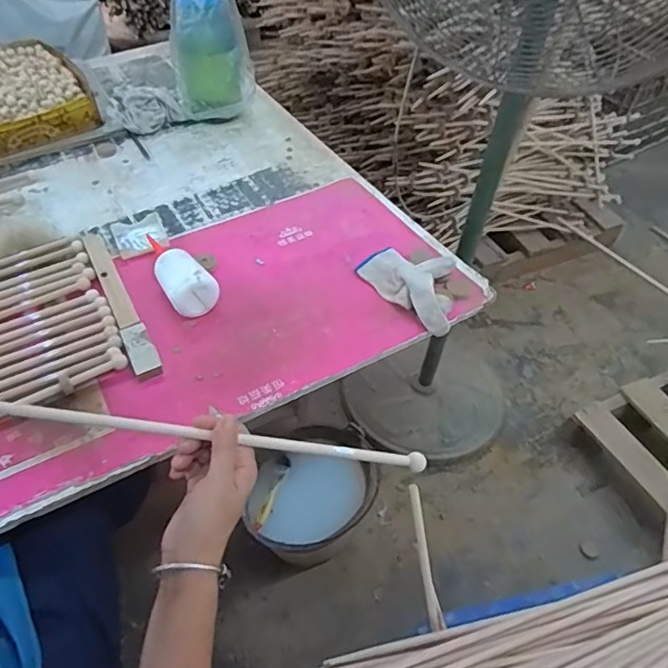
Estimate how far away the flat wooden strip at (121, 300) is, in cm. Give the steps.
Endpoints: (95, 234), (151, 376)
Real size ≈ 21.0 cm
Size in pixels = √((151 - 95)² + (376 - 234)²) = 153 px
Focal length ≈ 540 px
Depth = focal length × real size / size in pixels = 540 × 21.0 / 153 = 74.1 cm
